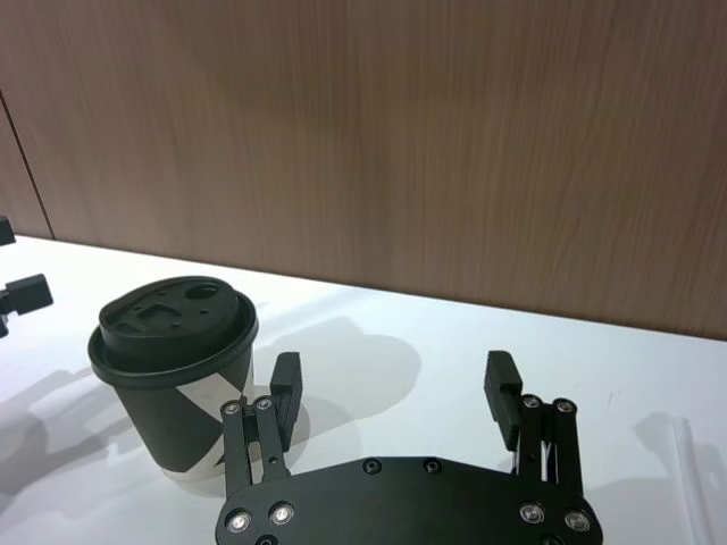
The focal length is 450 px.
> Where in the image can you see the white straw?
(693, 484)
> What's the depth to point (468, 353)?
379 millimetres.
